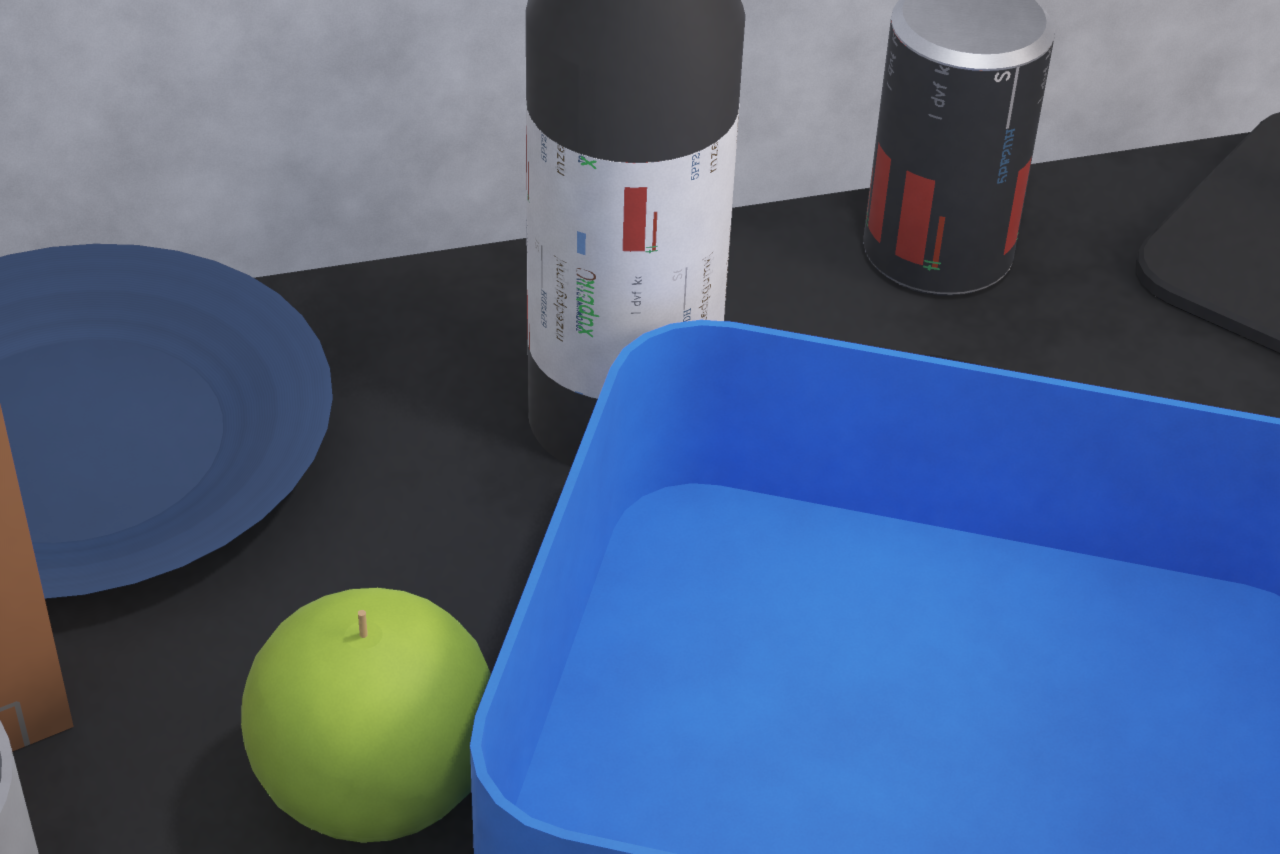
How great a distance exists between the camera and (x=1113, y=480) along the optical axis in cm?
79.3

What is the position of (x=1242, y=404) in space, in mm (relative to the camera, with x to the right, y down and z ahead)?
(247, -9, 891)

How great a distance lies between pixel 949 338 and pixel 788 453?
12.9 centimetres

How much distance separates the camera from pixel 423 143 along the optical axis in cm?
118.2

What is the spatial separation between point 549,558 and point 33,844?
0.596 feet

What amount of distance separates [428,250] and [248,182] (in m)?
0.115

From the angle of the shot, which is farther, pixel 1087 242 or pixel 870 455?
pixel 1087 242

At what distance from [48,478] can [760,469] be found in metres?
0.273

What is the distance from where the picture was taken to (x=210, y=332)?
0.889 m

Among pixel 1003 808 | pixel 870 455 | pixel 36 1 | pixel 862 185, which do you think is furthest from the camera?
pixel 862 185

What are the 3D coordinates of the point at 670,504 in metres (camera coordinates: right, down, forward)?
(0.012, 0.030, 0.834)

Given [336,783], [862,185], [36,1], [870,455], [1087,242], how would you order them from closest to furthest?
[336,783], [870,455], [1087,242], [36,1], [862,185]

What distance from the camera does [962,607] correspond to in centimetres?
79.9

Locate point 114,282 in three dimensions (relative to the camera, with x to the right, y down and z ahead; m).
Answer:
(-0.219, -0.060, 0.905)

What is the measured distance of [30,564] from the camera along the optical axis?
692 millimetres

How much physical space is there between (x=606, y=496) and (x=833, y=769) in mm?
131

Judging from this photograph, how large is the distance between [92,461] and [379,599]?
7.73 inches

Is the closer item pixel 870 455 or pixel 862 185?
pixel 870 455

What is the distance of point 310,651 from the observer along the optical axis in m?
0.680

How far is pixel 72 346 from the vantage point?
0.890 metres

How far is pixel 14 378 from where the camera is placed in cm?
87.4

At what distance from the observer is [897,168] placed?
903 mm

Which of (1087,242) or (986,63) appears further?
(1087,242)
